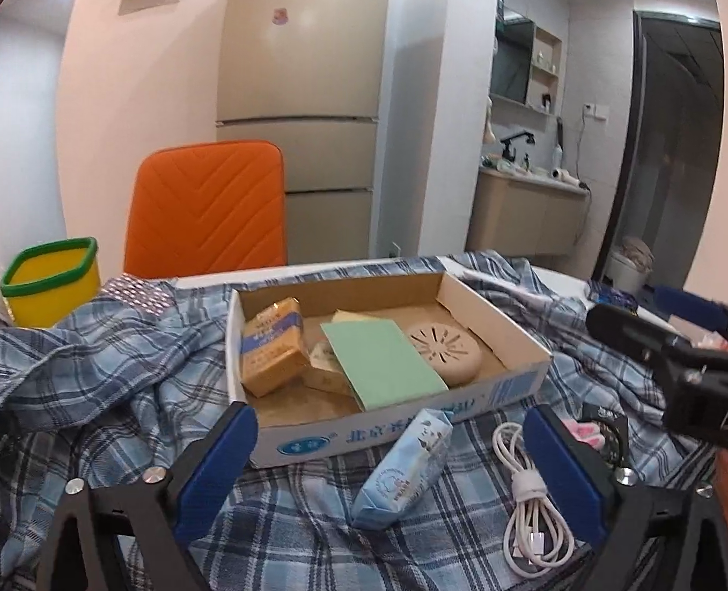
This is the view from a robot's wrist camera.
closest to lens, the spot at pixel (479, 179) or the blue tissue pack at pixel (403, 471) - The blue tissue pack at pixel (403, 471).
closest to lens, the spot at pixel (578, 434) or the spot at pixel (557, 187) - The spot at pixel (578, 434).
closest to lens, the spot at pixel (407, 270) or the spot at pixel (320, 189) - The spot at pixel (407, 270).
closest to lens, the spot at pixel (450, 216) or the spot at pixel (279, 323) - The spot at pixel (279, 323).
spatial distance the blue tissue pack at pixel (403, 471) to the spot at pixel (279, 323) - 16 centimeters.
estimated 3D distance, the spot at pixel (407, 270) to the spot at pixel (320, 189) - 67 centimeters.
